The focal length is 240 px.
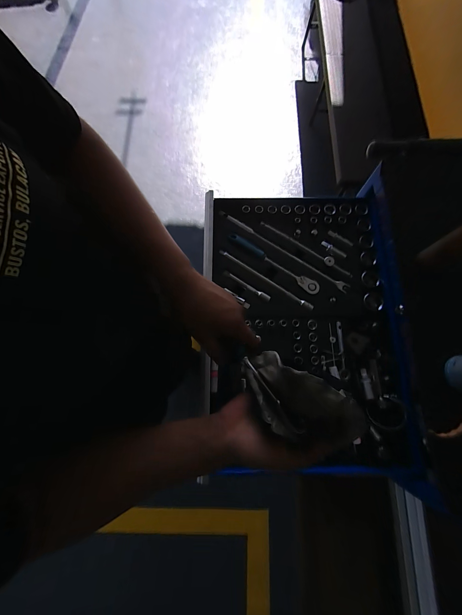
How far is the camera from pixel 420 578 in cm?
111.3

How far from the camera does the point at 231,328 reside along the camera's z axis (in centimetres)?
31.5

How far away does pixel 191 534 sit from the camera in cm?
109.9

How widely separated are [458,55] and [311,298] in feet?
3.944

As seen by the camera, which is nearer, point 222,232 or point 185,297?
point 185,297

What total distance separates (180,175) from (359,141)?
3.639 ft

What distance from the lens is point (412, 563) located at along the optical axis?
3.769 feet

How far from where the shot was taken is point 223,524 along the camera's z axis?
1.136m

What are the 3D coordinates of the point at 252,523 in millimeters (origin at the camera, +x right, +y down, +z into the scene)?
(99, 1019, 1137)

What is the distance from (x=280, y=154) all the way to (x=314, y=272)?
1.625 metres

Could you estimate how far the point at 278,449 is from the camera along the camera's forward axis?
0.269 meters

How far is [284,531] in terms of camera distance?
57.40 inches

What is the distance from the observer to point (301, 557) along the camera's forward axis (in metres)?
1.342

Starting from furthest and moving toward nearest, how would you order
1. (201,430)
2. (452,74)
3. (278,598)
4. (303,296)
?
1. (278,598)
2. (452,74)
3. (303,296)
4. (201,430)

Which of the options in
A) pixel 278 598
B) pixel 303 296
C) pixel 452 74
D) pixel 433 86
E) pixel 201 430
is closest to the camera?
pixel 201 430

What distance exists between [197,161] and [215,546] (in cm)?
218.2

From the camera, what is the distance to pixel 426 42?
1035 millimetres

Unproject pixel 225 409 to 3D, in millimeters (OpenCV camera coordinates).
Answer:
(-7, 131, 310)

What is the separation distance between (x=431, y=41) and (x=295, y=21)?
4.253ft

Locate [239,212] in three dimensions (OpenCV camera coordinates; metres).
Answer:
(0.020, -0.230, 0.581)

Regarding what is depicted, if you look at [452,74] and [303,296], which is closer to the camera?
[303,296]

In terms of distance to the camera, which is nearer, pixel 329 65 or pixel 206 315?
pixel 206 315

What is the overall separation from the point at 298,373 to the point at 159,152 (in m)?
1.894
